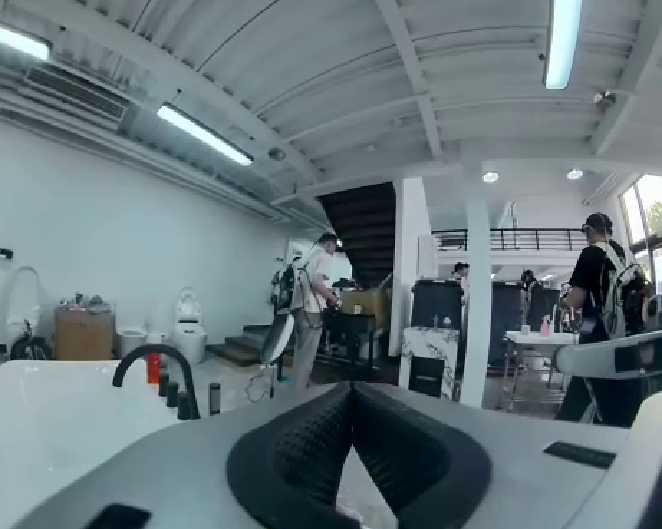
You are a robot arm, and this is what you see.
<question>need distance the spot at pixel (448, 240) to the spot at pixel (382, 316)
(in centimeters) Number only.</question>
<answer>551.8</answer>
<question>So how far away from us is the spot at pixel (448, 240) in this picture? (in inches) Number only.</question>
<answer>302.5</answer>
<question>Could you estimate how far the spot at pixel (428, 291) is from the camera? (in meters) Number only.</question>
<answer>3.627</answer>
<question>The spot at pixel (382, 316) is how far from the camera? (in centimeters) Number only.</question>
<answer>398.0</answer>
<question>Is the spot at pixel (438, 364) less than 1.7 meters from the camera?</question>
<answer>nope</answer>
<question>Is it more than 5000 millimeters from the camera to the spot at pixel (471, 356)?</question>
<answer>nope</answer>
